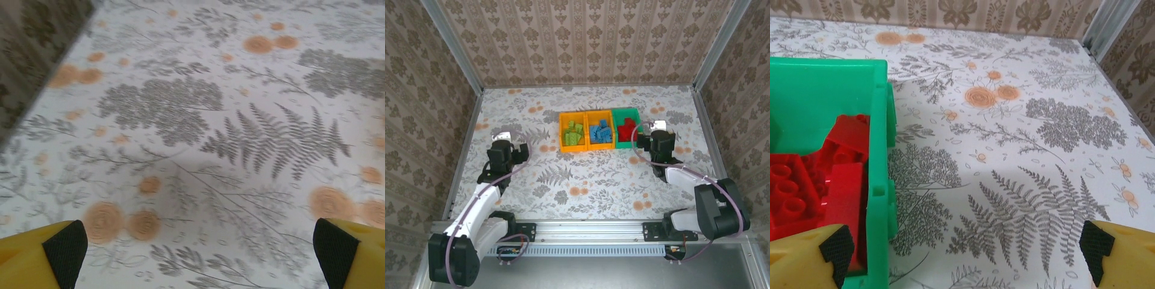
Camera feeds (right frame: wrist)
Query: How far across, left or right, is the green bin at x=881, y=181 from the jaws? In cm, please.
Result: Maybe 4.8 cm left.
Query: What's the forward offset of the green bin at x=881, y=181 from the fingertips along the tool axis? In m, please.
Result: The green bin at x=881, y=181 is 0.042 m ahead.
